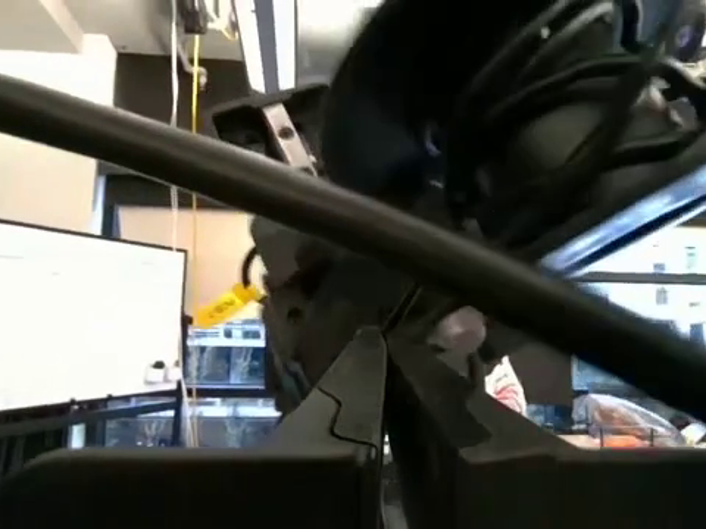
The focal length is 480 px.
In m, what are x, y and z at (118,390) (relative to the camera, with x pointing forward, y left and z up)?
(2.600, 1.315, -0.704)

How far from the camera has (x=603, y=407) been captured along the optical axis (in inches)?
86.36

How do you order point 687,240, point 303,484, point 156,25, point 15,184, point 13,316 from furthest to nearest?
point 687,240, point 156,25, point 15,184, point 13,316, point 303,484

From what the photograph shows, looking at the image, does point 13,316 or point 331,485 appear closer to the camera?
point 331,485

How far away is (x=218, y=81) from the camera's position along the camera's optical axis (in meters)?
3.32

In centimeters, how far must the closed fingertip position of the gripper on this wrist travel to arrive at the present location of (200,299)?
321.4

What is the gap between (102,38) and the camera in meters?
3.24

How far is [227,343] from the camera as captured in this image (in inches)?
124.83

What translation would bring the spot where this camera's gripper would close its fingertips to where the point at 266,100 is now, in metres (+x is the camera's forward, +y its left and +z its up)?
(0.093, 0.044, 0.089)

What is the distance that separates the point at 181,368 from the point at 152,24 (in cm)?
227.6

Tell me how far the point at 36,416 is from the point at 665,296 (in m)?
4.03

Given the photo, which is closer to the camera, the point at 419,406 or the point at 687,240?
the point at 419,406

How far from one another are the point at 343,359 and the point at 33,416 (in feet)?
8.91

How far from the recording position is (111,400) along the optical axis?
2.57 meters

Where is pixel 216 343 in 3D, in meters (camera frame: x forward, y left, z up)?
(3.163, 0.918, -0.530)

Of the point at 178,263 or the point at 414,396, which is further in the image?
the point at 178,263

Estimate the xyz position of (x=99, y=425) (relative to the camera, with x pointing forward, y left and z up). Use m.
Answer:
(2.669, 1.464, -0.929)

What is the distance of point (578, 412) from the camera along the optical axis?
7.585 feet

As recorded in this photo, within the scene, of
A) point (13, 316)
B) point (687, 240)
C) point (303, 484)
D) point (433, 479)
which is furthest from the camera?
point (687, 240)

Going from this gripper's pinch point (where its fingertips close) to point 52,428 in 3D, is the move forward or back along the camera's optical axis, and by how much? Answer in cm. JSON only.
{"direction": "forward", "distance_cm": 216.8}

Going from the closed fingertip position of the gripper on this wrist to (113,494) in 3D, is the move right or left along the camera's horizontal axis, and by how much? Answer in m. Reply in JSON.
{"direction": "left", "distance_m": 0.025}

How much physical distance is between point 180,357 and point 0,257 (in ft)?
3.75

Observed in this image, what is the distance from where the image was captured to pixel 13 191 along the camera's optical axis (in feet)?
8.62

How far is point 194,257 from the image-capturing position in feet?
10.45

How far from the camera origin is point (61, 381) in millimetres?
2333

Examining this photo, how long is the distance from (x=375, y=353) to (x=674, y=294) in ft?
13.53

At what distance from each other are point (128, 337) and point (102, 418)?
450 millimetres
